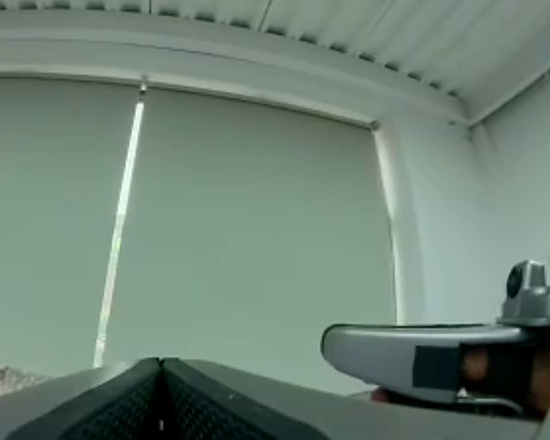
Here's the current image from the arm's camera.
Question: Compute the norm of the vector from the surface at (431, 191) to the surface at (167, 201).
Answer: 1.897 m.

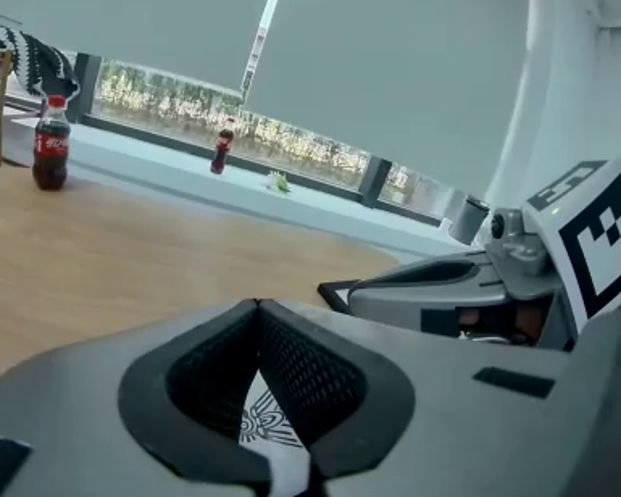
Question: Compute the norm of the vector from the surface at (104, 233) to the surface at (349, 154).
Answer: 1.348 m.

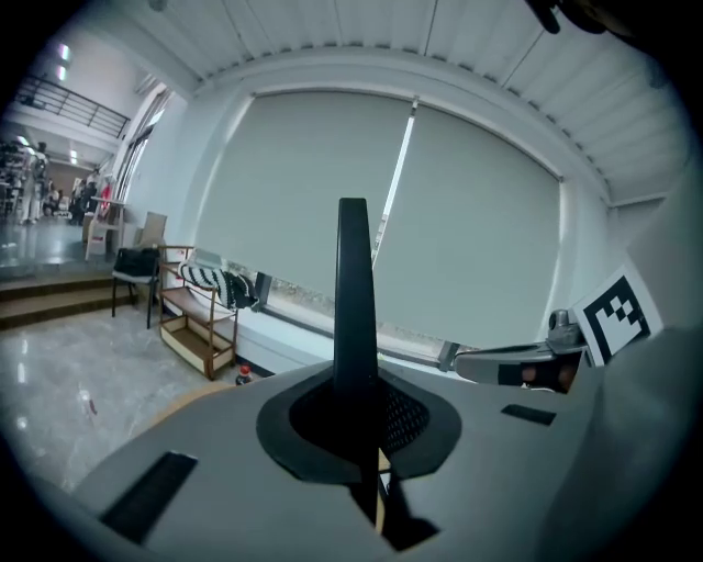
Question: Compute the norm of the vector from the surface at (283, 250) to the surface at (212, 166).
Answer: 1.349 m.

